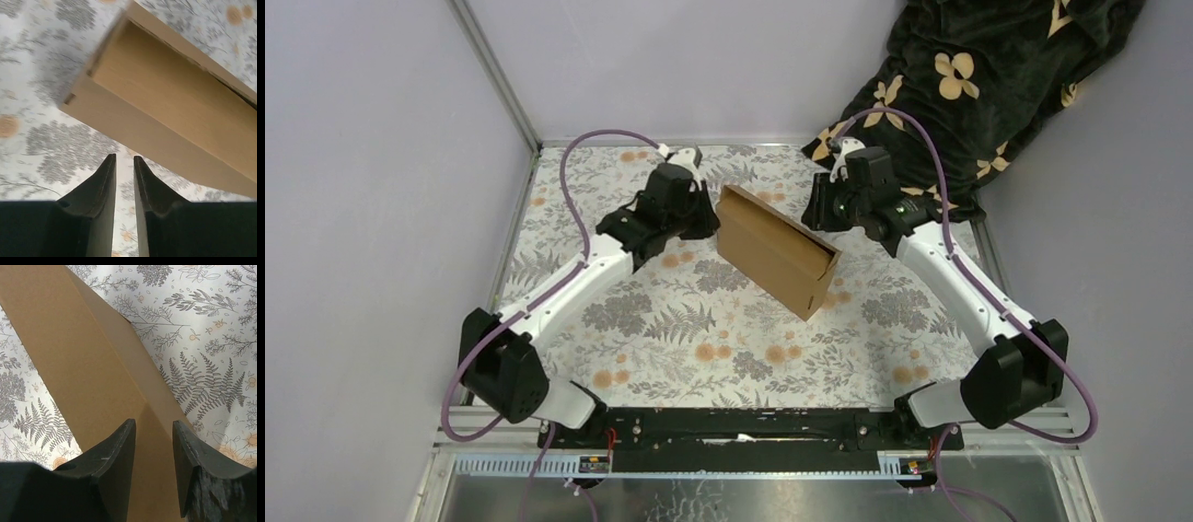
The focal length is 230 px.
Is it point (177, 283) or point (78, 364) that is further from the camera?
point (177, 283)

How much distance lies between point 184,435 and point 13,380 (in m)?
0.47

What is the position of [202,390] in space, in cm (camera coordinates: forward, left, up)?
(33.6, -11.1, 0.4)

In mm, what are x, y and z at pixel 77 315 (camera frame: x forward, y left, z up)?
(195, 41, 64)

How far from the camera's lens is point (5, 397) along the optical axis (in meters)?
0.50

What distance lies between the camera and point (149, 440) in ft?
0.57

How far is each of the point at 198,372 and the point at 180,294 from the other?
12.3 cm

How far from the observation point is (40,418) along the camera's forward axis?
46.5cm

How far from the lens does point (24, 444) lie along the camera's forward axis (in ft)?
1.58

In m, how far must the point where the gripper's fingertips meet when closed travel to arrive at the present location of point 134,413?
0.03

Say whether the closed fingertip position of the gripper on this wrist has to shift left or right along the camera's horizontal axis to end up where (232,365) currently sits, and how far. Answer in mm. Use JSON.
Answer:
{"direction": "right", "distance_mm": 133}

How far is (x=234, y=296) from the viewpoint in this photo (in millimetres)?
315

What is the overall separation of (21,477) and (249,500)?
0.116 ft

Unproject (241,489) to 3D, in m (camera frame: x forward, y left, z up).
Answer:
(0.039, -0.020, -0.017)

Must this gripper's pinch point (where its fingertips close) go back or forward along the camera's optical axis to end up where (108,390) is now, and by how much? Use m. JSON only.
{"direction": "forward", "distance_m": 0.037}

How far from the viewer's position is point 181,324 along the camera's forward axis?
0.35 meters

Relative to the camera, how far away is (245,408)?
1.019 ft

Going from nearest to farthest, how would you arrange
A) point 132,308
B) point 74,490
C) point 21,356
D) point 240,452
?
point 74,490 → point 240,452 → point 132,308 → point 21,356

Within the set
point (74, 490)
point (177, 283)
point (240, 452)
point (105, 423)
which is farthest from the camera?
point (177, 283)

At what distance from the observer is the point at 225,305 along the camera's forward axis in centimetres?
32.0

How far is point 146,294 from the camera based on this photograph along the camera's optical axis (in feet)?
1.22

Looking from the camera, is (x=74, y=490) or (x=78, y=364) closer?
(x=74, y=490)

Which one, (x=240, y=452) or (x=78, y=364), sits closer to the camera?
(x=78, y=364)

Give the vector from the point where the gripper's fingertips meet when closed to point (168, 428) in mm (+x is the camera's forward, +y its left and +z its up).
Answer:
(33, -15, -8)

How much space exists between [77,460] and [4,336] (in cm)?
49.8

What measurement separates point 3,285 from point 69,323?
6.5cm

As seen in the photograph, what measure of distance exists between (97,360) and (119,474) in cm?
11.9
